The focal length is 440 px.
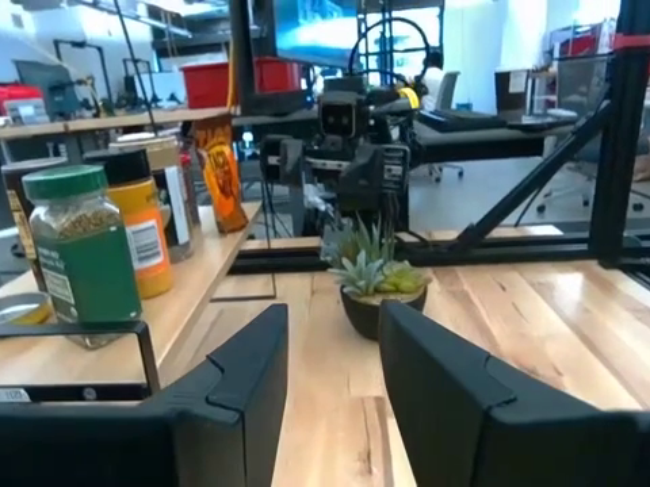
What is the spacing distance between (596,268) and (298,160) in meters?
0.49

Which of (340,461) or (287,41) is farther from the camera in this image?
(287,41)

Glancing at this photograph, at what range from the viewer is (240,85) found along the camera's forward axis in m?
1.06

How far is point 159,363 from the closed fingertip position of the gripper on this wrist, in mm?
171

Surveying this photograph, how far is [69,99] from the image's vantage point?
3891 millimetres

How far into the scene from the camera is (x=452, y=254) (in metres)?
0.73

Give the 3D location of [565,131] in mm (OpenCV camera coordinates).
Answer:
(485, -226, 918)

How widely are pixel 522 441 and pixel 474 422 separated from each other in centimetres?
1.0

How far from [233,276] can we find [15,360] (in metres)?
0.49

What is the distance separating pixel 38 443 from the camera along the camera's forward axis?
3.3 centimetres

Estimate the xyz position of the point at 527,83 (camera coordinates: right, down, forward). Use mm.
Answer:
(476, -379, 1067)

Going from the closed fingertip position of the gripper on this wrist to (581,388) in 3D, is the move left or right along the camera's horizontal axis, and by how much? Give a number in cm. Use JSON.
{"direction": "right", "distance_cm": 23.9}

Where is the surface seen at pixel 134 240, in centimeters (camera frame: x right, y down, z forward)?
(-13.8, -0.2, 31.0)

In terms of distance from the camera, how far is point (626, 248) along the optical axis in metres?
0.69

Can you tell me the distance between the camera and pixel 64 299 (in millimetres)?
252

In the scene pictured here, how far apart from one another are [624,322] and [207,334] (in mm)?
506

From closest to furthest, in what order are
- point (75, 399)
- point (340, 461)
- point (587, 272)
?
point (75, 399), point (340, 461), point (587, 272)

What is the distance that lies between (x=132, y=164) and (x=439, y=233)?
670 mm

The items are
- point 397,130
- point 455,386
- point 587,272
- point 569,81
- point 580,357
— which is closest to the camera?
point 455,386

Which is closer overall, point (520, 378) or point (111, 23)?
point (520, 378)

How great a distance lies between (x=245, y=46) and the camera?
1.03 metres

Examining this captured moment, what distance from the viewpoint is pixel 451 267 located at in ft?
2.36

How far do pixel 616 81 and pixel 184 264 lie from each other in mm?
558

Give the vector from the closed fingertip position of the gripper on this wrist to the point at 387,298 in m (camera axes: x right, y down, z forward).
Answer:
(0.066, 0.040, 0.380)

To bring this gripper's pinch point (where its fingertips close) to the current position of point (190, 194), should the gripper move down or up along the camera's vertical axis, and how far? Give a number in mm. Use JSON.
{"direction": "up", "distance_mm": 71}

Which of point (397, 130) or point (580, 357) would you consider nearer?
point (580, 357)

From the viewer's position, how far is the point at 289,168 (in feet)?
1.69
